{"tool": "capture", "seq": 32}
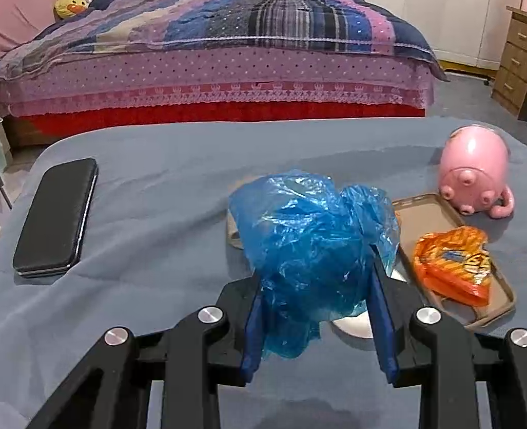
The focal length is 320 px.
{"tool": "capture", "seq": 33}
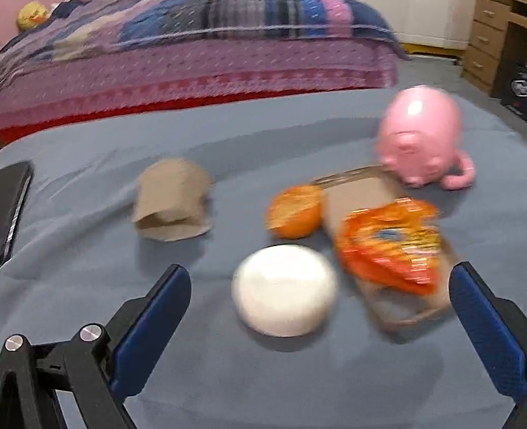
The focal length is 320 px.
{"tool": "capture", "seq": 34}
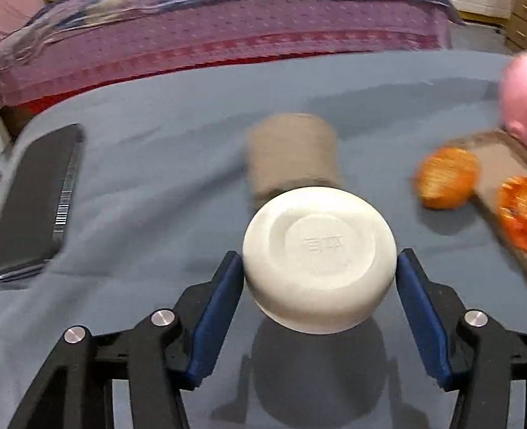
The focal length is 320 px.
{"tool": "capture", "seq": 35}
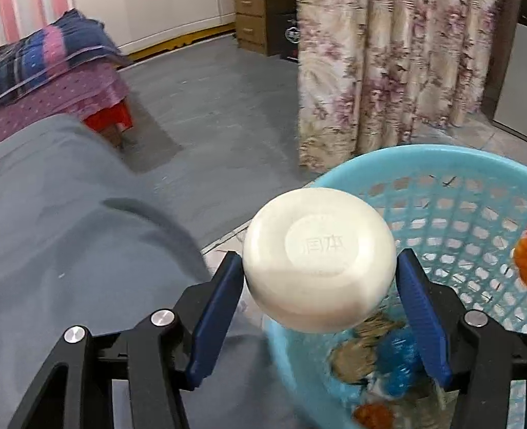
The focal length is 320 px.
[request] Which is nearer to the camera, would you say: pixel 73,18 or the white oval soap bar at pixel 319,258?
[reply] The white oval soap bar at pixel 319,258.
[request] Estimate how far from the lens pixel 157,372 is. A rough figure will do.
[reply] It's 0.06 metres away.
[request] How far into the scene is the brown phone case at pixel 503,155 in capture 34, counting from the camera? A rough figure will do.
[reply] That's 0.19 metres.
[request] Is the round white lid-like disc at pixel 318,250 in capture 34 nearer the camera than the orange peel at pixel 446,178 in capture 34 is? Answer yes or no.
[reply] Yes.
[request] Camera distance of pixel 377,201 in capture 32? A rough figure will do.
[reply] That's 0.12 metres.
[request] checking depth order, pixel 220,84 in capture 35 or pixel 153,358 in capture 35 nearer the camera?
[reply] Looks like pixel 153,358 in capture 35.
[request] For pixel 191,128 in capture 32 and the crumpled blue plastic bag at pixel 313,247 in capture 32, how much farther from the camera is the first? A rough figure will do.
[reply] Looks like 0.29 metres.
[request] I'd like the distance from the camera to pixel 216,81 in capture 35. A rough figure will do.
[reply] It's 1.65 metres away.
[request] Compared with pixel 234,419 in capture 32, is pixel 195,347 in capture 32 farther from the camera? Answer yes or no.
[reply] No.
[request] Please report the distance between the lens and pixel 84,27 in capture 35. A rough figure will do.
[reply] It's about 0.92 metres away.
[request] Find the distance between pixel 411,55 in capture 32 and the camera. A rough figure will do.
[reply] Looks like 0.92 metres.
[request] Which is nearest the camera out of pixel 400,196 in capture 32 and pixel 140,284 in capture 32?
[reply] Pixel 140,284 in capture 32 is nearer the lens.
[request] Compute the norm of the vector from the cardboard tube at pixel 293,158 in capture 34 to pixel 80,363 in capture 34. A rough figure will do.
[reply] Roughly 0.14 metres.
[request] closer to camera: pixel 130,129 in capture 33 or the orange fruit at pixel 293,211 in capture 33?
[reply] The orange fruit at pixel 293,211 in capture 33, I think.
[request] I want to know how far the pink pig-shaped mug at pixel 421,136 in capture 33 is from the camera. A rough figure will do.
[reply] The depth is 0.22 metres.
